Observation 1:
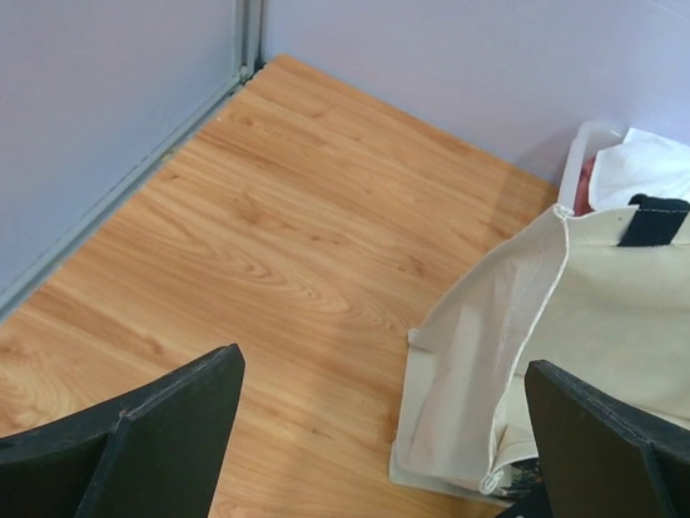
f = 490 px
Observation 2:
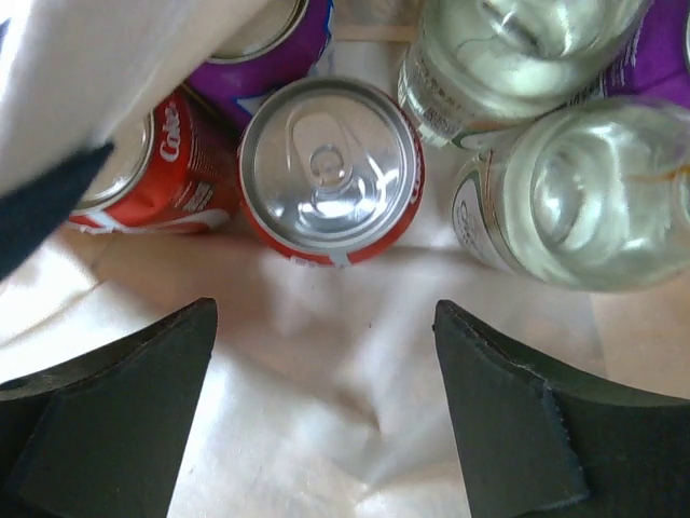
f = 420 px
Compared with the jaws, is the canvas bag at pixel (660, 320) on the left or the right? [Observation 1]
Right for the canvas bag at pixel (660, 320).
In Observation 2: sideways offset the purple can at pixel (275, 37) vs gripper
It comes to 0.6 inches to the left.
